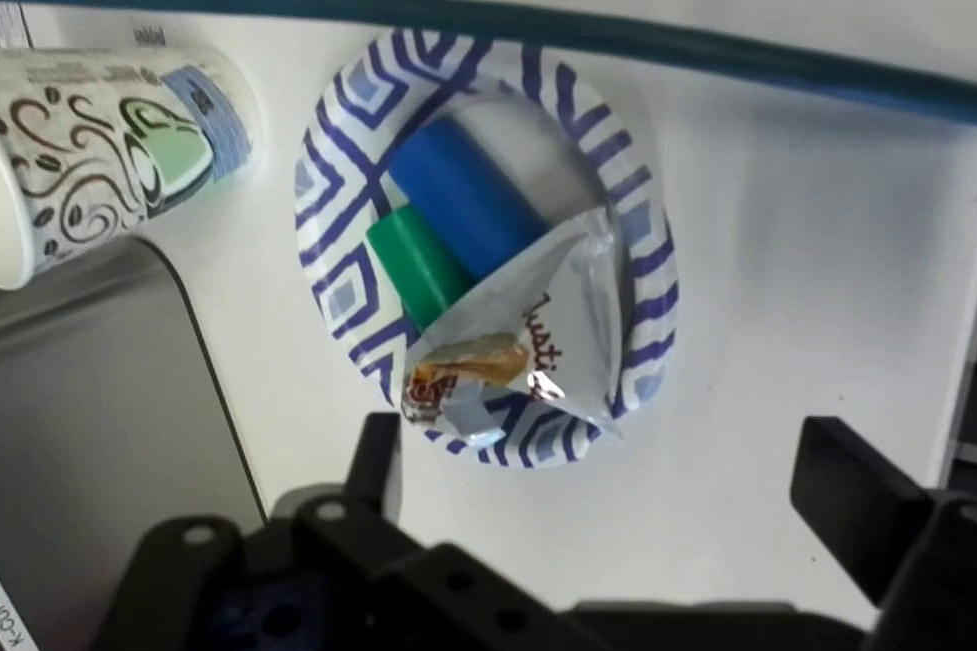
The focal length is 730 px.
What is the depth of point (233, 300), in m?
0.402
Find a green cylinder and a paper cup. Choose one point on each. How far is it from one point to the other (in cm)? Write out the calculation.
Green cylinder: pixel (433, 281), depth ≈ 26.5 cm
Paper cup: pixel (64, 141), depth ≈ 25.5 cm
Gap across the image ≈ 13.6 cm
Depth gap = 26.5 - 25.5 = 1.0 cm
Straight-line distance = sqrt(gap across the image^2 + depth gap^2) = sqrt(13.6^2 + 1.0^2) = 13.6 cm
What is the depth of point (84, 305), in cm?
38.5
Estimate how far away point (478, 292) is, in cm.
23.8
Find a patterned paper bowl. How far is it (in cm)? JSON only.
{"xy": [419, 73], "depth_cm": 22.0}
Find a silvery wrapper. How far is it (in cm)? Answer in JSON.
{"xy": [526, 338], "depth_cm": 21.0}
